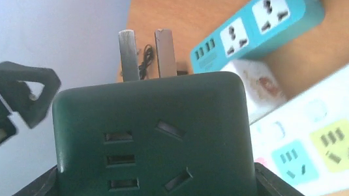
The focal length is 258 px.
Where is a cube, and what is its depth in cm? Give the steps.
Location: (259, 86)
Edges: (240, 59), (269, 112)
Size in pixels = √((269 - 240)² + (112 - 59)²) = 60 px
Actual size ≈ 5.8 cm
Depth = focal length · actual size / size in pixels = 258 · 5.8 / 60 = 24.9 cm
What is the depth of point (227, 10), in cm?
33.3
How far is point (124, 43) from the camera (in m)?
0.10
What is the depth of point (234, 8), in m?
0.32
